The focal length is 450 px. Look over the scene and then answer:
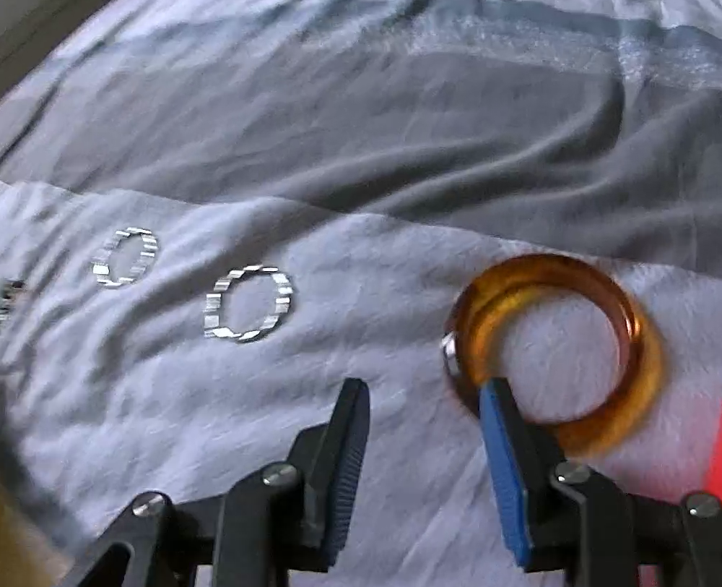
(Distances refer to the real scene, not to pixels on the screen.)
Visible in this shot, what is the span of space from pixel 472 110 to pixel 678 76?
15.1 cm

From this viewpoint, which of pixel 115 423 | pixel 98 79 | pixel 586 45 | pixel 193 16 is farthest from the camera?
pixel 193 16

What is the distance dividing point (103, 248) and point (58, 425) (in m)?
0.108

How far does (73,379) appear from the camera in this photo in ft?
0.637

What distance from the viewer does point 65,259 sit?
0.806 ft

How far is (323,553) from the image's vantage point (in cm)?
6.6

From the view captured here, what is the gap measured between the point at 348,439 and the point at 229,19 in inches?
18.29

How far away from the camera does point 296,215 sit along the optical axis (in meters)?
0.208

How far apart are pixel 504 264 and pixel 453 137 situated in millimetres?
84

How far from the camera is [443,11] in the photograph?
303 millimetres

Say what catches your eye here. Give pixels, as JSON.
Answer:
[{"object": "amber bangle", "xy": [554, 344]}]

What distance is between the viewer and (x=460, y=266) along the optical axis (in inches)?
6.87

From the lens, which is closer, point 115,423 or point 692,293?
point 692,293

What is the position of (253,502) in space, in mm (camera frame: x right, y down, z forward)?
(-20, 37, 72)

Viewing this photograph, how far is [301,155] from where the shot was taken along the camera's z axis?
0.763 ft

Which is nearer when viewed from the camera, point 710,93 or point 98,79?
point 710,93

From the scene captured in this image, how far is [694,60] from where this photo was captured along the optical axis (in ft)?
0.712

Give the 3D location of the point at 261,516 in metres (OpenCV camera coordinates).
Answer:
(-0.018, 0.038, 0.069)
